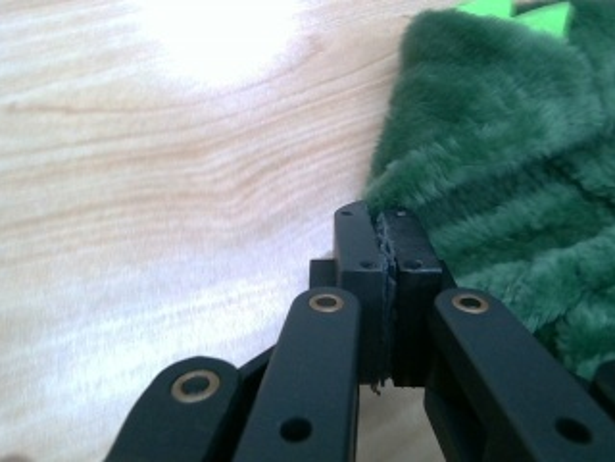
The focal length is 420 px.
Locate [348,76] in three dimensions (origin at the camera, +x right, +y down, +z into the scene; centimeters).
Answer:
(1.4, -5.3, 14.1)

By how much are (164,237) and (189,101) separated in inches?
1.81

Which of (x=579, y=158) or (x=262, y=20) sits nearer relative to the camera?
(x=579, y=158)

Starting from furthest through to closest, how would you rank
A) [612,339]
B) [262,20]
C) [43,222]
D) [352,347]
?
[262,20], [43,222], [612,339], [352,347]

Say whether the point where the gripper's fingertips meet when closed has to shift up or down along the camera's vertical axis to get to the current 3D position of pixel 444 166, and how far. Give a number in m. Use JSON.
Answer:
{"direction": "up", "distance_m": 0.023}

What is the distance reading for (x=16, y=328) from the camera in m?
0.101

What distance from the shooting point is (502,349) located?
0.059 m

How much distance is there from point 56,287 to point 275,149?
0.224 ft

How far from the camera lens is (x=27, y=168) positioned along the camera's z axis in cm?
11.7

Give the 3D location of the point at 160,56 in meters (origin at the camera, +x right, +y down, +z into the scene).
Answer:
(-0.047, -0.056, 0.137)

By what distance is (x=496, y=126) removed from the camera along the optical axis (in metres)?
0.116

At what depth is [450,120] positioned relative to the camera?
10.5cm

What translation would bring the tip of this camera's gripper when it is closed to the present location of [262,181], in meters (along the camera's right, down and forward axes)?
(-0.029, -0.022, 0.009)

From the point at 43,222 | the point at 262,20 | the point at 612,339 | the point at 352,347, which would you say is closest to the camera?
the point at 352,347

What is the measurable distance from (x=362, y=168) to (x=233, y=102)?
45 millimetres

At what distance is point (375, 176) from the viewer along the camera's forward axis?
0.110m

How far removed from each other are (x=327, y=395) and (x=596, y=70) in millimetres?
125

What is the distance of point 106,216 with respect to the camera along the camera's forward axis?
114mm

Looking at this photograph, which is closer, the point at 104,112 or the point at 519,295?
the point at 519,295

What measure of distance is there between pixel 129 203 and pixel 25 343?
1.61 inches

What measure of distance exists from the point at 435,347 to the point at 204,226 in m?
0.069

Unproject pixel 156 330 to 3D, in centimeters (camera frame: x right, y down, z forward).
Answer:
(-3.6, 2.4, 10.3)

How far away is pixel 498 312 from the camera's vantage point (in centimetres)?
6.7

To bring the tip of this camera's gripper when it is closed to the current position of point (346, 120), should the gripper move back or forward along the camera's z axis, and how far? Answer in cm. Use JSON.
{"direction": "forward", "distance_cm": 2.0}

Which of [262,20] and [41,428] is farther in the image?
[262,20]

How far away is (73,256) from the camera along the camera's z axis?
10.9cm

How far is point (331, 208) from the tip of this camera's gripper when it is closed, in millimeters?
18
